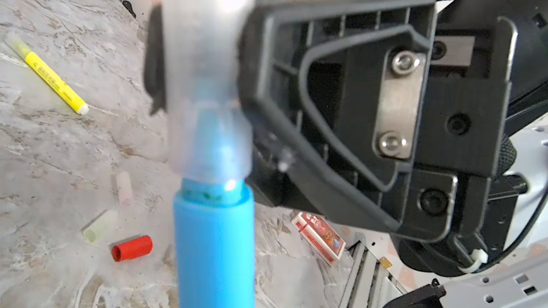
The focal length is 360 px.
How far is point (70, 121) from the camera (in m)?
0.43
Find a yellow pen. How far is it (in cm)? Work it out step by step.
Location: (38, 65)
Endpoints: (7, 34), (86, 113)
Apparent span = sqrt((86 - 7)^2 + (113 - 34)^2) = 112 px
Real span ≈ 14.1 cm
Depth = focal length * real span / apparent span = 360 * 14.1 / 112 = 45.3 cm
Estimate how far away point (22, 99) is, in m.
0.41
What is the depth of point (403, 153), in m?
0.10
